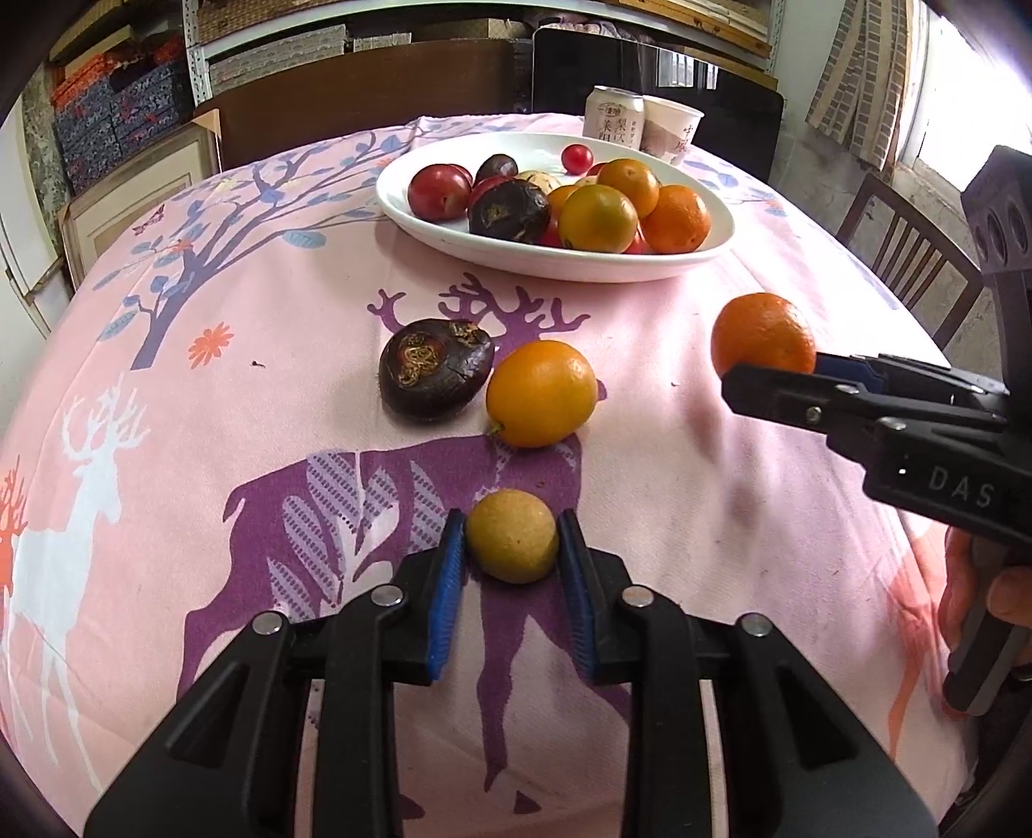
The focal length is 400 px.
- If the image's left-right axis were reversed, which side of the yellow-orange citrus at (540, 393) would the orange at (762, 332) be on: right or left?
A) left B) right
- A) left
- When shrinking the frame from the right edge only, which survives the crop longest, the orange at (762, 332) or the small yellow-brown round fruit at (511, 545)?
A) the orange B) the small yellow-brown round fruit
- B) the small yellow-brown round fruit
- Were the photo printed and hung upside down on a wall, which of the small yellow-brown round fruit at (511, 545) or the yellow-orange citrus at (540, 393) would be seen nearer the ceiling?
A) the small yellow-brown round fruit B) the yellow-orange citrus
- A) the small yellow-brown round fruit
